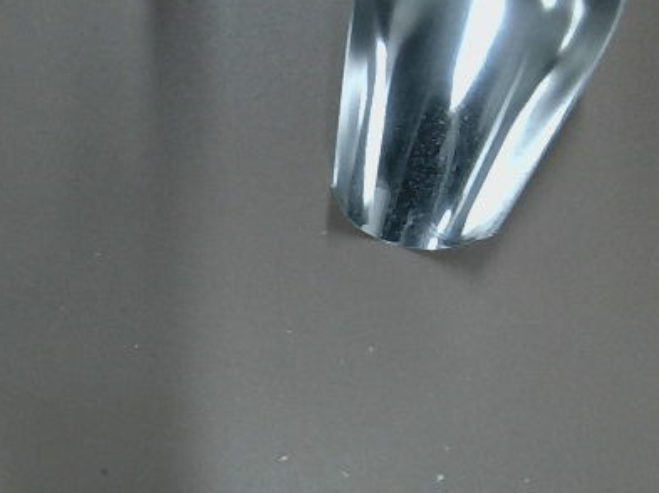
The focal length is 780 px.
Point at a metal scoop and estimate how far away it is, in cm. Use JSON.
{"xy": [480, 32], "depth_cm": 29.8}
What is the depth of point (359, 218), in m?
0.32
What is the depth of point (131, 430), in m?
0.34
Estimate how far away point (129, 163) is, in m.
0.34
